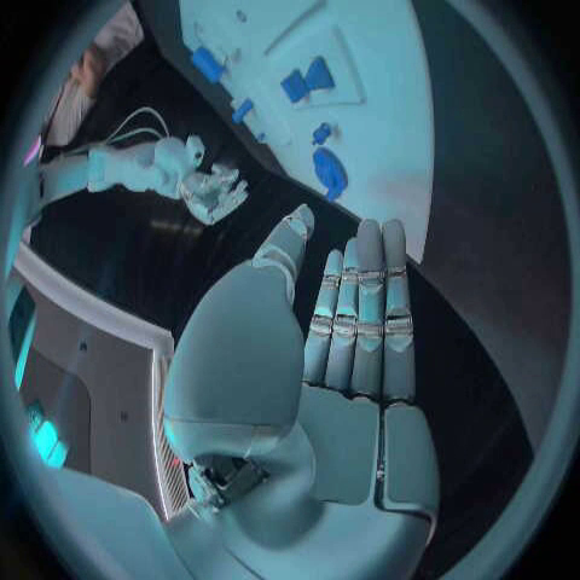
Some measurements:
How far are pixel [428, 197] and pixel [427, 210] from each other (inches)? Best guess: 0.6 inches.
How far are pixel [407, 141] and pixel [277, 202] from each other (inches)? Best guess: 44.4 inches.
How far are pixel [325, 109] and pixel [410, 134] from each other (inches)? Best guess: 3.3 inches.
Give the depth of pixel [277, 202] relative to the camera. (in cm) Close to 111.1 centimetres.
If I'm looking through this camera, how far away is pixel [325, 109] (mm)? 116 millimetres or so.
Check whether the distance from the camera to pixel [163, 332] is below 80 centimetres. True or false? False.
